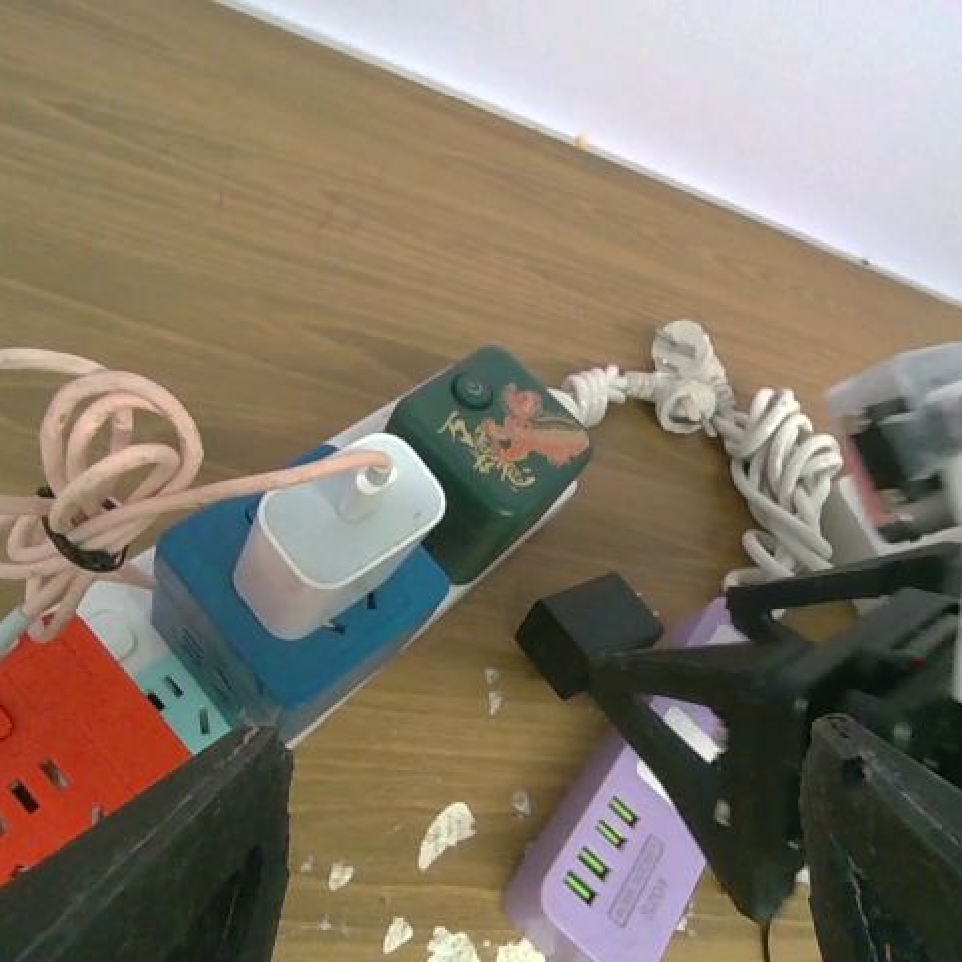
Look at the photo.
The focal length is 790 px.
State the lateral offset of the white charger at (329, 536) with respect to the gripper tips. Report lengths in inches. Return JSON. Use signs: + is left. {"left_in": 1.8}
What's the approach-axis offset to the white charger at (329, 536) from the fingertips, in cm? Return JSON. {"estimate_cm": 8.0}
